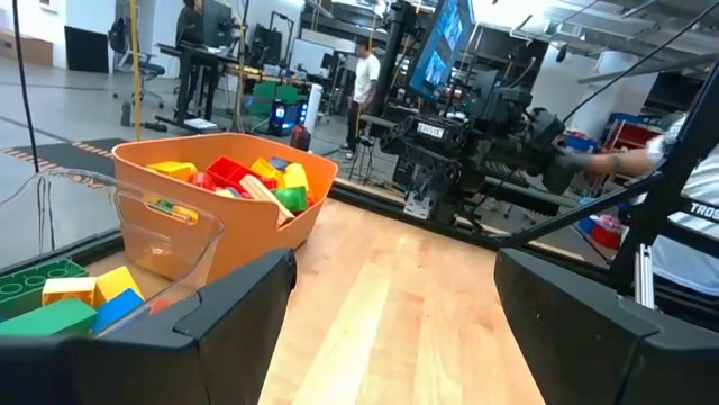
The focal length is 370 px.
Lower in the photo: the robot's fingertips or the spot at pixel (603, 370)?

the spot at pixel (603, 370)

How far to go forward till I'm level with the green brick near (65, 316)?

0.123 m

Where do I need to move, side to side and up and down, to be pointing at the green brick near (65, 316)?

left 0.228 m, down 0.111 m

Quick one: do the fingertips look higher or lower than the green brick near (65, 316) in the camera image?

higher

